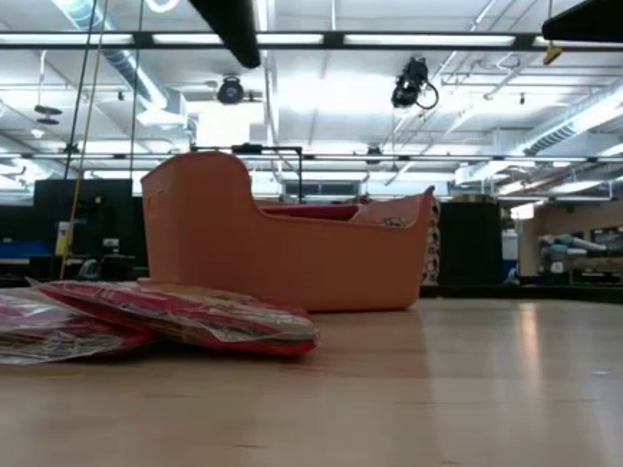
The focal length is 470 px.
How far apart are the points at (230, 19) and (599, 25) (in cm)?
24.9
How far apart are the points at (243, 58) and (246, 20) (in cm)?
2.5
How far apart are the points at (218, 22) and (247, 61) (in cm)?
3.2
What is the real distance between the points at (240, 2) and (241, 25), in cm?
1.4
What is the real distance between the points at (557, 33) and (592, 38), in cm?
2.2
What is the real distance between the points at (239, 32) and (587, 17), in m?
0.24
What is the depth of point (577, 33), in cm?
32.7
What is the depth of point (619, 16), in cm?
30.9
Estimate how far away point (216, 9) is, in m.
0.31
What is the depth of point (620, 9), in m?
0.31
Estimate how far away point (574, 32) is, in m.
0.33
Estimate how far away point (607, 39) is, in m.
0.32
